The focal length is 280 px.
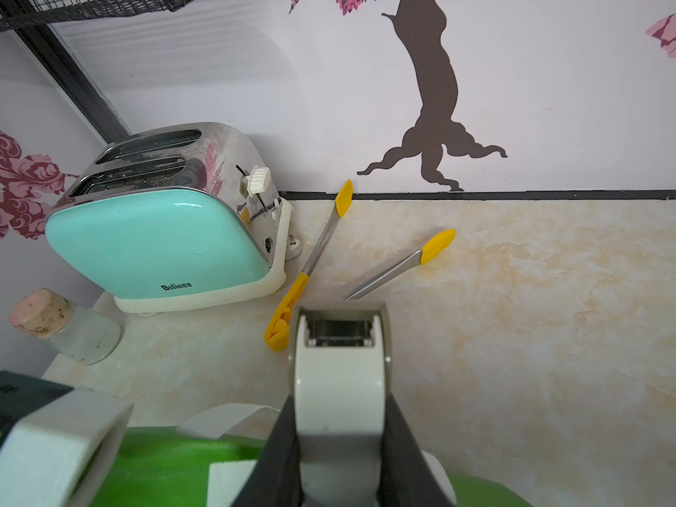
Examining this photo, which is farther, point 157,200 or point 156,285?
point 156,285

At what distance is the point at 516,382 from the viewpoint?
32.0 centimetres

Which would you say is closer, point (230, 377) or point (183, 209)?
point (183, 209)

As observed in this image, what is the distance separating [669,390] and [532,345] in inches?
4.81

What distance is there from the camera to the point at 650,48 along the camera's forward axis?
13.63 inches

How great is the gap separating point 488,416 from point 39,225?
691mm

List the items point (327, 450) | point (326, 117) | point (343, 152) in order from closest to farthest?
point (327, 450) → point (326, 117) → point (343, 152)

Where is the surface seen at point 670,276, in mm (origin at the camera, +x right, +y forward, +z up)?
(424, 357, -27)

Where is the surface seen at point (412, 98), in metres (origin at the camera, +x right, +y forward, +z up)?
(0.117, 0.437, 0.227)

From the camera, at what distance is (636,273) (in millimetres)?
368

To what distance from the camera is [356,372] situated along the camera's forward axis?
0.243 ft

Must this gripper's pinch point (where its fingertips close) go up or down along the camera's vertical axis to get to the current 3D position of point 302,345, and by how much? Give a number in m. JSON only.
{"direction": "up", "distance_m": 0.025}

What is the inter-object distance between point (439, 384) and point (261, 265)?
0.264 m

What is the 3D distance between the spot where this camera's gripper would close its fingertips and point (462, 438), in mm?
273

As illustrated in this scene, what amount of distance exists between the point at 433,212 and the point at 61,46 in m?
0.672

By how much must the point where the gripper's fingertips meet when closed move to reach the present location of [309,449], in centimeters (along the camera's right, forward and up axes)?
(-0.9, -2.0, 0.0)

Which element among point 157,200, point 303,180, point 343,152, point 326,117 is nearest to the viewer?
point 157,200

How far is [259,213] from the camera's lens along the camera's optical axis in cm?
39.5

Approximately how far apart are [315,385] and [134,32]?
0.602 meters

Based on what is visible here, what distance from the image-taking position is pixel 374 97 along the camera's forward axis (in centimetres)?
44.7

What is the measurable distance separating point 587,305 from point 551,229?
122mm

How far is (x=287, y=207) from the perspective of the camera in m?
0.496

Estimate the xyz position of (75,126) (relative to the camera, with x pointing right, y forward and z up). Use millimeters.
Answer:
(-474, 512, 214)

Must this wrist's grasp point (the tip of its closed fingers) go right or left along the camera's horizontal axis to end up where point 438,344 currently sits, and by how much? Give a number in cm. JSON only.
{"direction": "right", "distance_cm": 12.5}

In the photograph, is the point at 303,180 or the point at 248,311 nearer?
the point at 248,311

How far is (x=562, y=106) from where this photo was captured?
407 millimetres

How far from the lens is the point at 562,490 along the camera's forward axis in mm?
263
